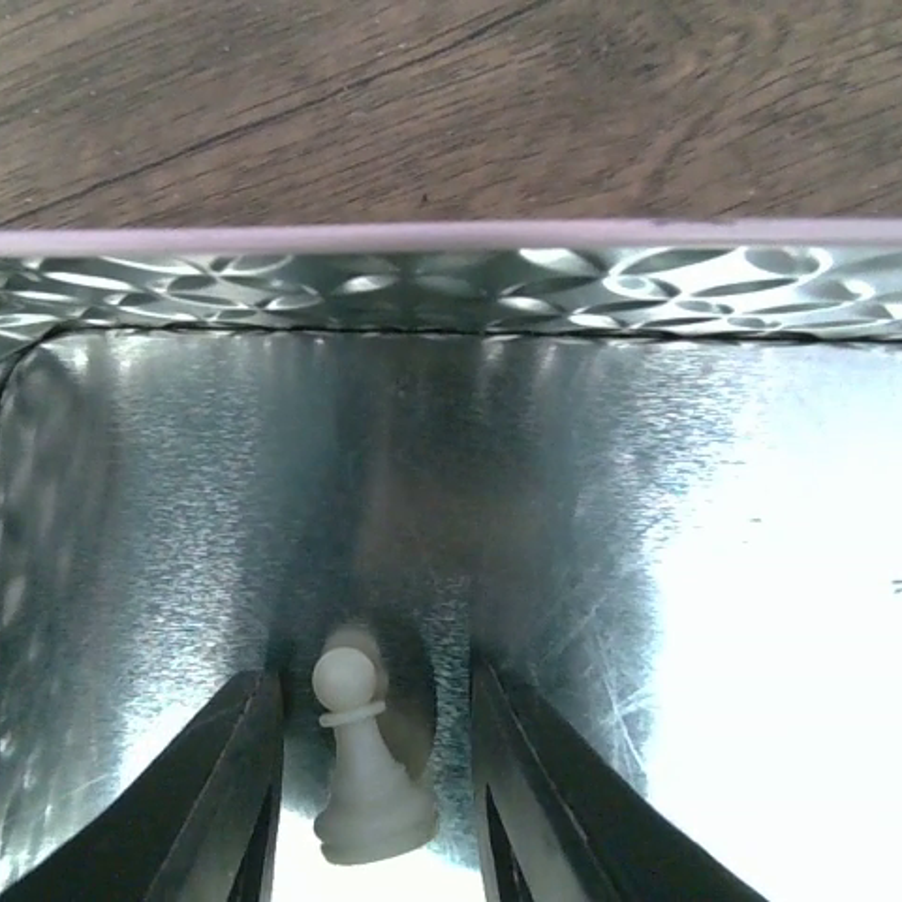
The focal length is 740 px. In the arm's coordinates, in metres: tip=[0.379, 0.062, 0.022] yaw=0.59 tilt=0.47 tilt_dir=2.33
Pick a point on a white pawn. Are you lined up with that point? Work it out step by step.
White pawn: at (380, 816)
Going straight down, the gripper lands at: (374, 715)
Error right in the image ≈ 0.001 m
Error up in the image ≈ -0.011 m
Image right, in the arm's axes = (cos(yaw), sin(yaw)) = (cos(0.59), sin(0.59)) = (0.831, 0.556)
Image up, in the arm's axes = (-sin(yaw), cos(yaw)) = (-0.556, 0.831)
Move = error right × image right + error up × image up = 0.001 × (0.831, 0.556) + (-0.011) × (-0.556, 0.831) = (0.007, -0.009) m
New position = tip + move = (0.379, 0.062) + (0.007, -0.009) = (0.386, 0.053) m
Length of the move = √(0.007² + (-0.009)²) = 0.011 m
Lined up (within 0.02 m)? 0.011 < 0.02, so yes
